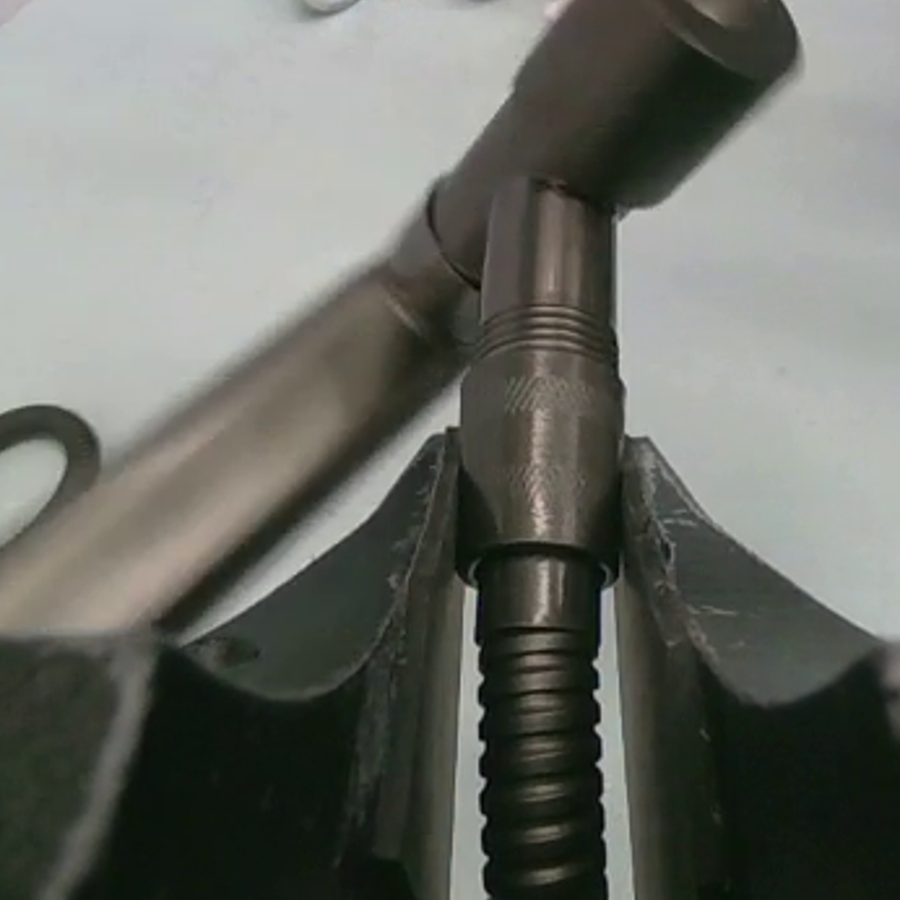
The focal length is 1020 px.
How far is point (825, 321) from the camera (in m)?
0.375
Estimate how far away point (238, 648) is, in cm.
7.5
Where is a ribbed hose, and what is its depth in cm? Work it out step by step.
Pixel: (542, 784)
Edges: (486, 788), (603, 783)
Apparent size = sqrt((603 - 486)^2 + (788 - 783)^2) = 117 px
Actual size ≈ 1.3 cm
Depth = focal length * actual size / apparent size = 1020 * 1.3 / 117 = 11.3 cm
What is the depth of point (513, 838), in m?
0.108
